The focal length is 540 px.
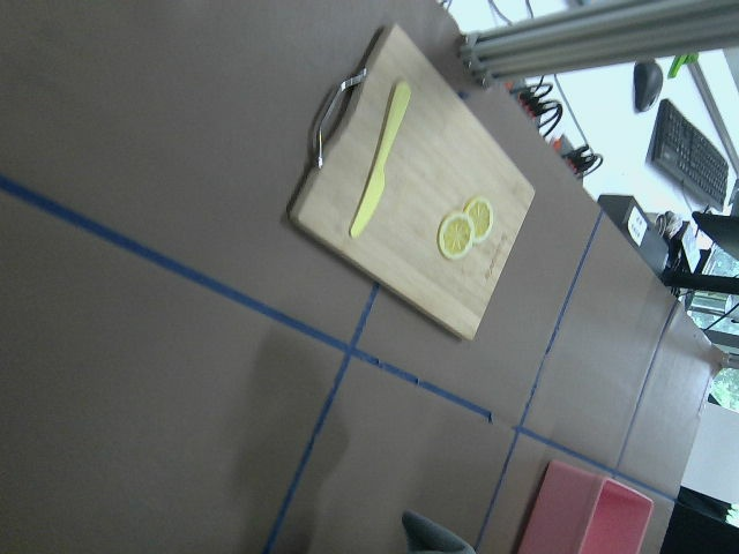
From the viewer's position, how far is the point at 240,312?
530 millimetres

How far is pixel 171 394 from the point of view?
19.62 inches

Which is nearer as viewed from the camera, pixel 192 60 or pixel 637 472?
pixel 192 60

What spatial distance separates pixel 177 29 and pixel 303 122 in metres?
0.141

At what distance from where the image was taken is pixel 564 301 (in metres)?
0.900

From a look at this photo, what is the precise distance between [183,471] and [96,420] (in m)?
0.101

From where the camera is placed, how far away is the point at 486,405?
80.7cm

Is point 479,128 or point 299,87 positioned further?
point 479,128

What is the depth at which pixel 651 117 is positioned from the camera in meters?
1.203

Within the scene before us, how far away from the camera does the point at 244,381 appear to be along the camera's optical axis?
54.4 cm

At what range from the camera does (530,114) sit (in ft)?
2.831

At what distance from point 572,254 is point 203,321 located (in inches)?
24.87

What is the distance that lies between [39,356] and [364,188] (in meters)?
0.341

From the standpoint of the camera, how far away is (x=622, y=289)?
1024mm

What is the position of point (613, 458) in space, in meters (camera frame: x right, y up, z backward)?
(0.504, -0.370, -1.109)

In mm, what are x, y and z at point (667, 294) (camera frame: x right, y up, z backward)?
(645, -32, -1161)

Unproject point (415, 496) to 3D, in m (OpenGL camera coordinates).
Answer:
(0.062, -0.296, -0.734)

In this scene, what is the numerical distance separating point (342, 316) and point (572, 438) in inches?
23.70

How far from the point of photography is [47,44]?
39.8 centimetres

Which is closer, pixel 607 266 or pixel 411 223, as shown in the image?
pixel 411 223

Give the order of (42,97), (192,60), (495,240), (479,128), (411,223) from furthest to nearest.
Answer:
(495,240) → (479,128) → (411,223) → (192,60) → (42,97)

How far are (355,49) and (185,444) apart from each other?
436 millimetres

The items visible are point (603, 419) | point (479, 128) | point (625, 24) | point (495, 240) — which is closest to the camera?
point (625, 24)
